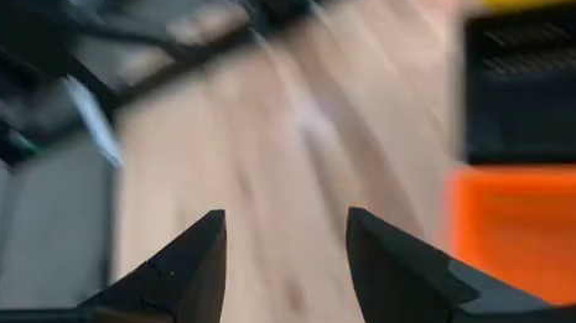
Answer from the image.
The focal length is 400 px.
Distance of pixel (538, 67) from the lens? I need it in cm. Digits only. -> 29.6
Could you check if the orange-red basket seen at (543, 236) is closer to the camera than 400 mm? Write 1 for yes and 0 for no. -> 1
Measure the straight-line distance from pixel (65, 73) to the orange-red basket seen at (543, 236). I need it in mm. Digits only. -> 697
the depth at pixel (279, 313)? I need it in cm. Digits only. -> 43.9
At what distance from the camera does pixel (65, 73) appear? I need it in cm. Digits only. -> 65.3
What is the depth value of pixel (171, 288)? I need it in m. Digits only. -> 0.061
